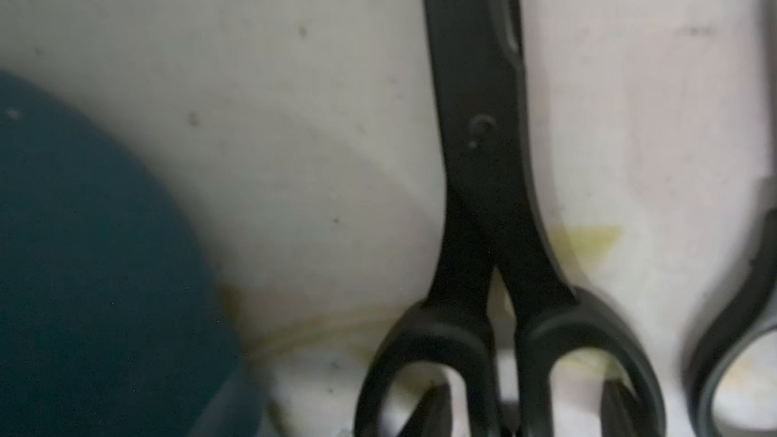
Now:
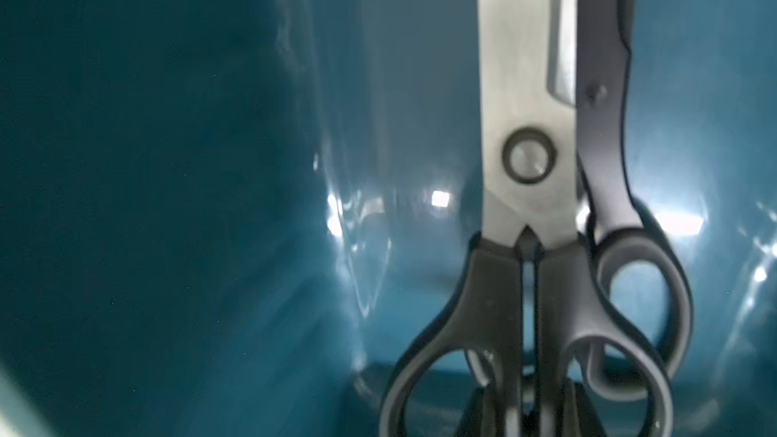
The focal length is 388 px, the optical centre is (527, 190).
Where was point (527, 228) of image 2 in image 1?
moved
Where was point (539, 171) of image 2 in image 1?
moved
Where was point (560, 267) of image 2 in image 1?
moved
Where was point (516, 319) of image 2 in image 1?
moved
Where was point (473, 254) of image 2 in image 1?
moved
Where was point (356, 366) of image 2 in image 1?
out of view
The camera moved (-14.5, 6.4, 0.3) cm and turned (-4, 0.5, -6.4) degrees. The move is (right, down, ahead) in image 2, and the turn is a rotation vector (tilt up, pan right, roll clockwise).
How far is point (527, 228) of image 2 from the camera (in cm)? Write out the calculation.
Same point in image 1: it moved, so can't triangulate
Estimated depth: about 8.5 cm
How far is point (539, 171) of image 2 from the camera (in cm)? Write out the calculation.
Same point in image 1: it moved, so can't triangulate
Estimated depth: about 7.9 cm
